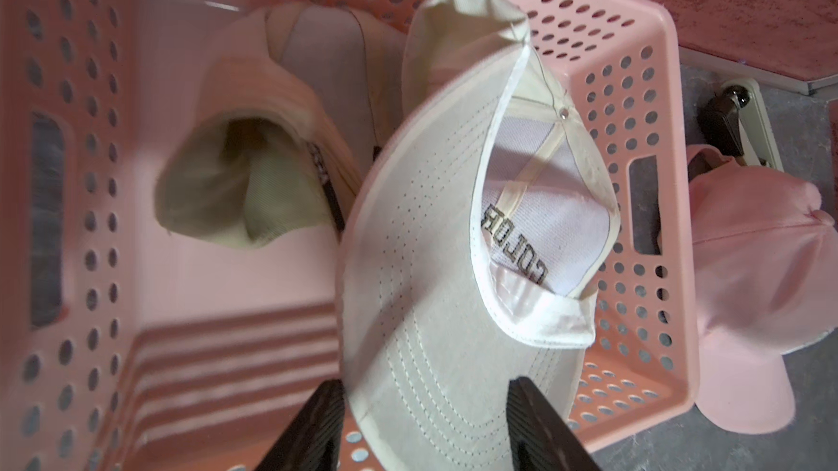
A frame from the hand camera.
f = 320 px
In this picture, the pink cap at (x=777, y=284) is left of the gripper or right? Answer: It's right for the pink cap at (x=777, y=284).
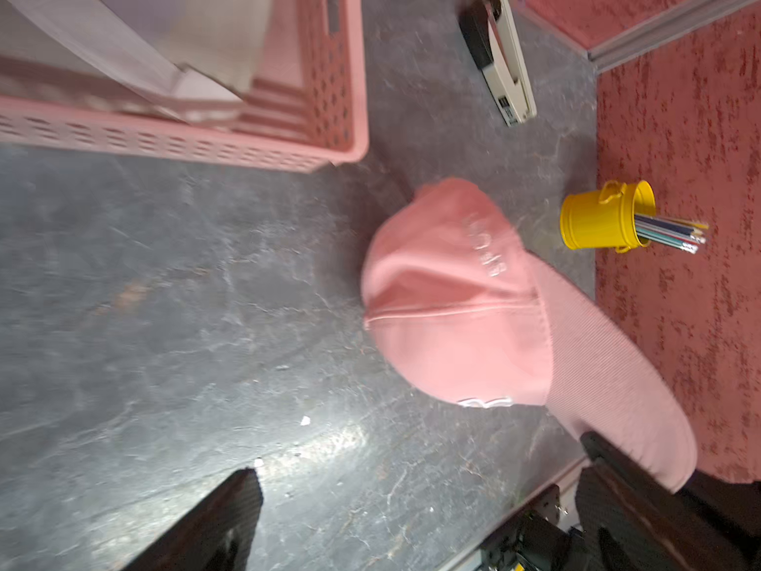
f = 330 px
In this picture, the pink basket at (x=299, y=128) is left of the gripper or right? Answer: It's left for the pink basket at (x=299, y=128).
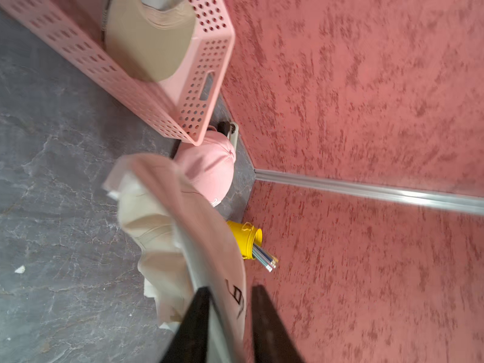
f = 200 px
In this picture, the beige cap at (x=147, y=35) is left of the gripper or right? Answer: It's left for the beige cap at (x=147, y=35).
